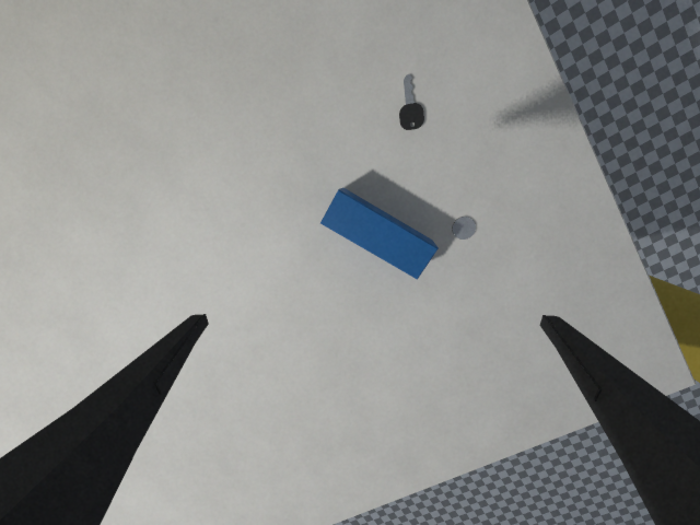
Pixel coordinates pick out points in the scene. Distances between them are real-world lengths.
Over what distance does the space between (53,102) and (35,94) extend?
1.6 cm

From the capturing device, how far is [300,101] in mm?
269

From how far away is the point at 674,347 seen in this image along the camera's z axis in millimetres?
292

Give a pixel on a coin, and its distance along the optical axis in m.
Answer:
(464, 228), 0.281 m

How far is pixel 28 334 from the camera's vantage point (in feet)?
1.162

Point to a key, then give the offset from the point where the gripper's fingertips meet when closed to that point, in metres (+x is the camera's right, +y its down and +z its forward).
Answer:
(410, 108), offset (0.041, -0.140, 0.151)

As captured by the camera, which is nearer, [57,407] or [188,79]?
[188,79]

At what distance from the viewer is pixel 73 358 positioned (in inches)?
14.05

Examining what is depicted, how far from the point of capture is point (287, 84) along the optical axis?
0.267 metres

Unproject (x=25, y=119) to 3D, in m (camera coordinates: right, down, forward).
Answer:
(-0.286, -0.126, 0.294)

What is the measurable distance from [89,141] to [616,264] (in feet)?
1.542

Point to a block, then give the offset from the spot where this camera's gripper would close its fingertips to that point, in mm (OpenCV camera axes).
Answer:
[378, 233], offset (16, -41, 146)

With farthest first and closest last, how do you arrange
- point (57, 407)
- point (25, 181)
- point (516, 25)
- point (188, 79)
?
point (57, 407), point (25, 181), point (188, 79), point (516, 25)

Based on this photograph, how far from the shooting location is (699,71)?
2.554 ft

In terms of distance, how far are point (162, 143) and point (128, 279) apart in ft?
0.449

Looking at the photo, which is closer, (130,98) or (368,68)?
(368,68)

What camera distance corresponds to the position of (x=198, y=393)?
0.354m

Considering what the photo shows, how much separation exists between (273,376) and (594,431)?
47.10 inches

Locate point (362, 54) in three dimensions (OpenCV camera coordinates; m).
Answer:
(0.010, -0.162, 0.256)

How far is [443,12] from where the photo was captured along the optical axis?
0.800 feet
